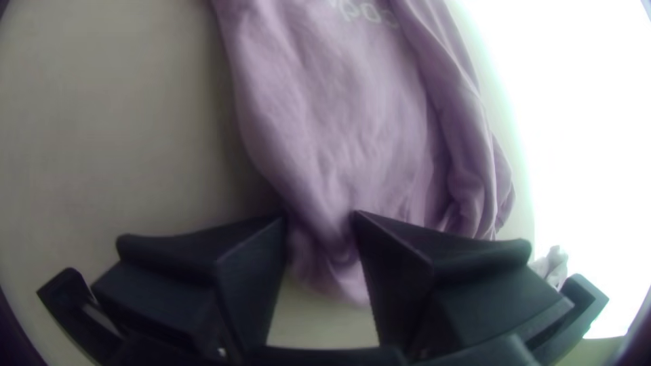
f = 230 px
The t-shirt at (338, 122) is more remote from the camera than the surface at (139, 148) by 3.7 cm.
The surface at (506, 185) is more remote from the camera than the surface at (344, 98) by 4.7 cm.
The surface at (422, 13) is more remote from the camera than the surface at (340, 187) by 4.6 cm.
The distance from the camera to the surface at (348, 323) is 11.7 cm.
